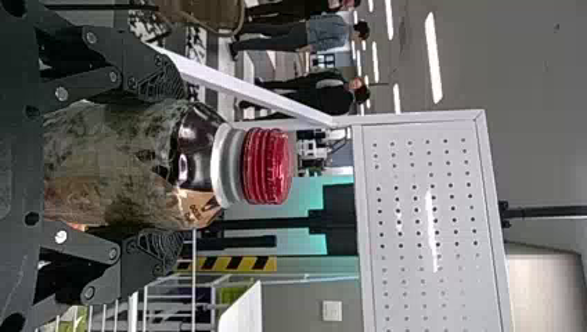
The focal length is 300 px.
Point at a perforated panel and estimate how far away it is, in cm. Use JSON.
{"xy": [428, 270], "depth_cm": 40.0}
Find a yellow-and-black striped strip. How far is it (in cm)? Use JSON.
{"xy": [236, 264], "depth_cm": 201.5}
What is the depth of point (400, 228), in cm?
41.1
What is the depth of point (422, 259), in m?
0.403
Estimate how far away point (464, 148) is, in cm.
42.0
